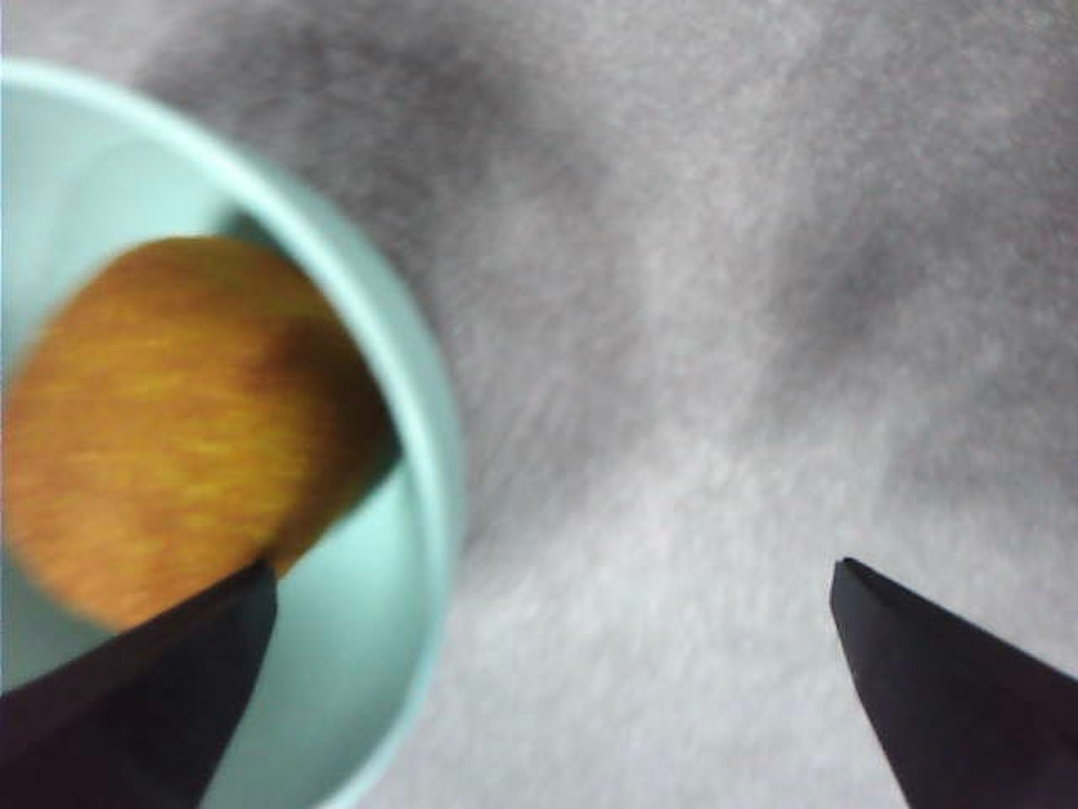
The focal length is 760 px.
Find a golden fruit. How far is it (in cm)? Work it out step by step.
Position in the image: (177, 422)
Edge pixels: (60, 307), (290, 567)
Size in pixels = √((290 − 60)² + (567 − 307)²) = 347 px
True size ≈ 5.2 cm
Depth = focal length × true size / size in pixels = 760 × 5.2 / 347 = 11.4 cm
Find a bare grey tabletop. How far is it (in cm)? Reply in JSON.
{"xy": [726, 337], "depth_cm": 13.8}
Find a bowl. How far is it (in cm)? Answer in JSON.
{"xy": [432, 491], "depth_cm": 9.5}
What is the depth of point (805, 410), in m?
0.14
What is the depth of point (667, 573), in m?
0.15
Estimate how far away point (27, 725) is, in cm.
7.6
